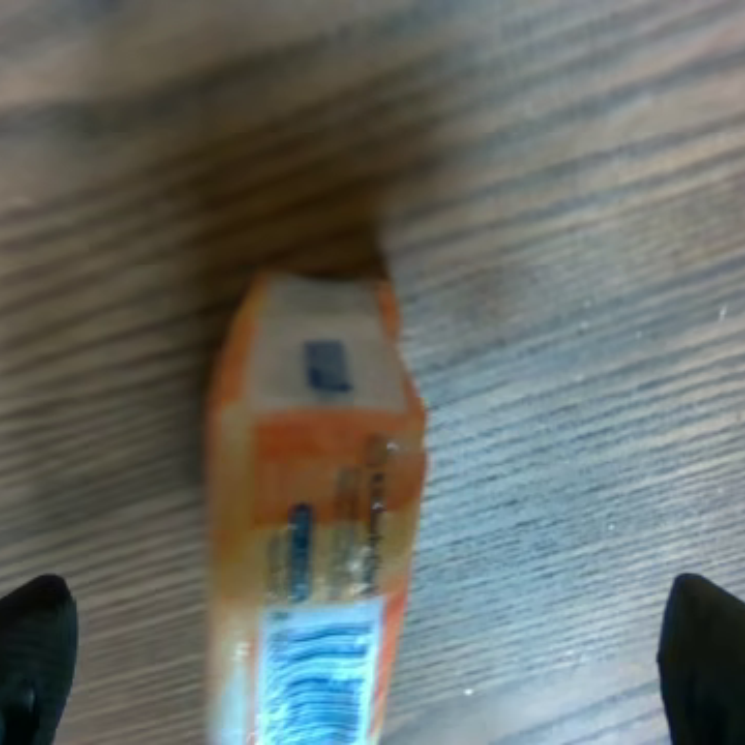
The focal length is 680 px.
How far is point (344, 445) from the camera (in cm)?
7.5
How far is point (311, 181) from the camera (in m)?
0.11
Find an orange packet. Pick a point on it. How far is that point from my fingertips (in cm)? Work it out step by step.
Where the fingertips would meet: at (349, 611), depth ≈ 9.5 cm
Orange packet: at (315, 406), depth ≈ 7.5 cm
Ahead = object depth − fingertip depth = 7.5 − 9.5 = -2.0 cm
Right of the fingertips ≈ -0.4 cm
Down from the fingertips ≈ -3.0 cm
Distance = √(ahead² + right² + down²) = √((-2.0)² + (-0.4)² + (-3.0)²) = 3.6 cm
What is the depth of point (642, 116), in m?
0.11
